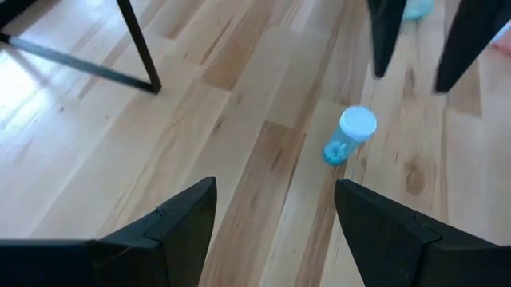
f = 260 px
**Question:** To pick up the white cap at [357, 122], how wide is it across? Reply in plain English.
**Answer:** It's about 2.5 centimeters across.

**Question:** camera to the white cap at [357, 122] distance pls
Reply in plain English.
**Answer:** The camera is 19.0 centimeters from the white cap at [357, 122].

